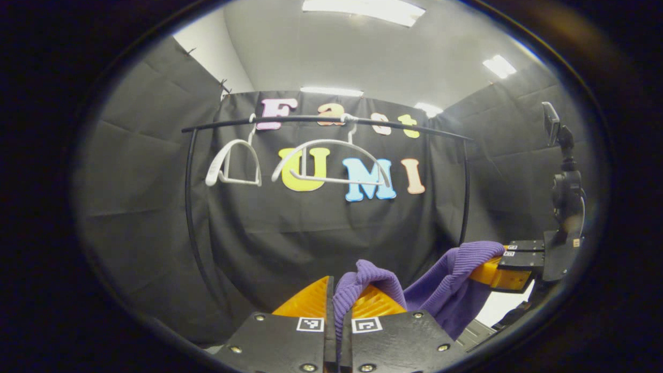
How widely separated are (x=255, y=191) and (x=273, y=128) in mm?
584

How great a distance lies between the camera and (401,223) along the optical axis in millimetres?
1049

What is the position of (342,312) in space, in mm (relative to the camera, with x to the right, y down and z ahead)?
(6, 83, 73)

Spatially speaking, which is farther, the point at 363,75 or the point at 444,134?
the point at 363,75

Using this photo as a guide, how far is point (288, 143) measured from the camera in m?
1.198

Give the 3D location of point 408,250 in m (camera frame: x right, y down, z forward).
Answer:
(0.527, 0.496, 1.021)

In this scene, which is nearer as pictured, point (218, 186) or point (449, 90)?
point (218, 186)

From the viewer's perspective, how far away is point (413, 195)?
43.09 inches

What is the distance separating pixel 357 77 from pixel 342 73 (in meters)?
0.244

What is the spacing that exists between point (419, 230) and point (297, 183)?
2.994ft

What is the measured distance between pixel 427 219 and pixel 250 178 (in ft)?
4.137

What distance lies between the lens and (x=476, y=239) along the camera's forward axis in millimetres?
815

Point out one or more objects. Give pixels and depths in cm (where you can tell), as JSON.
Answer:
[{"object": "rail", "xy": [318, 118], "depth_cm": 42.1}, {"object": "purple garment", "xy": [446, 292]}]

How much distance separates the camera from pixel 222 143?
3.619 ft

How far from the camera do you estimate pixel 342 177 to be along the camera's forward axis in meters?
1.177

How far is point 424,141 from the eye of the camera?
42.80 inches

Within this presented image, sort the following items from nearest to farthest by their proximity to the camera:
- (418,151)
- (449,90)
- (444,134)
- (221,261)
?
(444,134) < (221,261) < (418,151) < (449,90)

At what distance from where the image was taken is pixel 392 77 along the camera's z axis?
1908 millimetres
